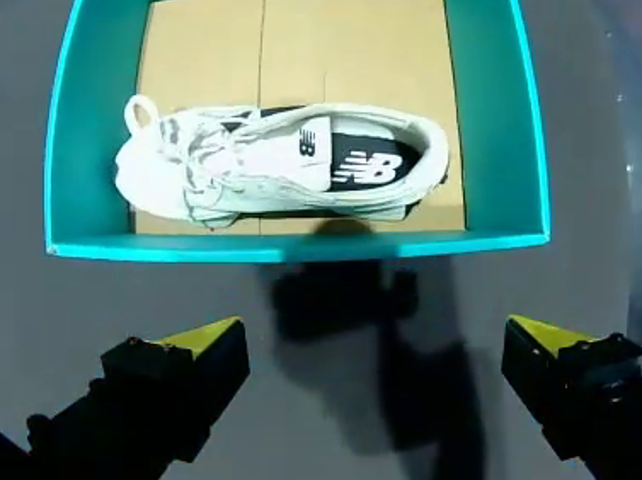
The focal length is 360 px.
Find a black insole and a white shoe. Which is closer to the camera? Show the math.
Black insole: at (365, 160), depth ≈ 29.6 cm
White shoe: at (206, 167), depth ≈ 23.4 cm
Compare the depths: 23.4 < 29.6
Answer: white shoe
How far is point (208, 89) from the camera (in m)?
0.333
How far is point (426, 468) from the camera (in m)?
0.348
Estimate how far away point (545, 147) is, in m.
0.403
